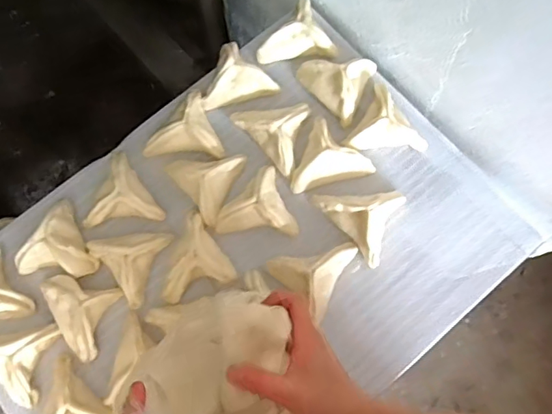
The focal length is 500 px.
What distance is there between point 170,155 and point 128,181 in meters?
0.073

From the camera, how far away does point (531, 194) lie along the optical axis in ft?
2.337

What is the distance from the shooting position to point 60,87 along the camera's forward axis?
59.11 inches

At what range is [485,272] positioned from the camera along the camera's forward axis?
686mm

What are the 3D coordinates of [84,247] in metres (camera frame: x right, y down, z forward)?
(-0.261, 0.055, 0.682)

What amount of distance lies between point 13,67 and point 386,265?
1368 millimetres

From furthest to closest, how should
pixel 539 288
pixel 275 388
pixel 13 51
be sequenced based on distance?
1. pixel 13 51
2. pixel 539 288
3. pixel 275 388

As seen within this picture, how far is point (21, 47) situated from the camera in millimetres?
1519

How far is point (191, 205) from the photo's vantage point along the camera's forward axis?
70.6cm

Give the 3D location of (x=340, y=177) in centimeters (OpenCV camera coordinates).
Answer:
(9.1, -4.2, 71.2)

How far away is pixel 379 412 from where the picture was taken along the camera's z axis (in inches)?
16.35

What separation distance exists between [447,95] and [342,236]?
0.248 m

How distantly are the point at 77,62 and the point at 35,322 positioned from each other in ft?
3.384

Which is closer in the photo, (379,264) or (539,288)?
(379,264)

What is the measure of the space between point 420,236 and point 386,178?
0.095m

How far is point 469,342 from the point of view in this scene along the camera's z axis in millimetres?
1290

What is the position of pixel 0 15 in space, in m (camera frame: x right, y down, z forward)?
(-0.852, -0.593, 1.527)

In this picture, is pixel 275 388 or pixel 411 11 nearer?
pixel 275 388

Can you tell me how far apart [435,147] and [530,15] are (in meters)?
0.245

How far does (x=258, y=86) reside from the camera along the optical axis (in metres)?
0.726

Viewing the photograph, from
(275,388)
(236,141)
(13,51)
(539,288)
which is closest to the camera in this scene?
(275,388)

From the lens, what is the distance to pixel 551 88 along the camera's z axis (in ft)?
1.812

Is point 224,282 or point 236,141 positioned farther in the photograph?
point 236,141
